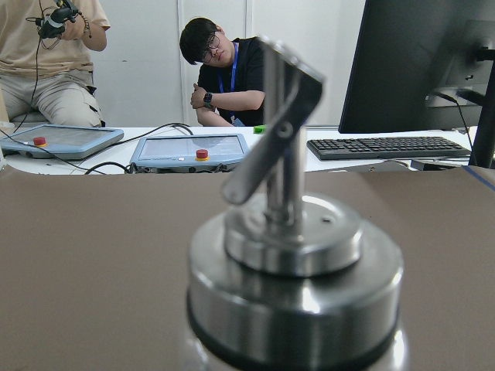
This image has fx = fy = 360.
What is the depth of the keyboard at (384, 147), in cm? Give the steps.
Real span ≈ 44.0 cm
Endpoints: (310, 149), (461, 146)
Span in pixels = √((461 - 310)² + (149 - 146)²) = 151 px
Depth = focal length · real span / span in pixels = 360 · 44.0 / 151 = 104.9 cm
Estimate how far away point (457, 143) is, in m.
1.073
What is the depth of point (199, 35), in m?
1.532
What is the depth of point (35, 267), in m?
0.363
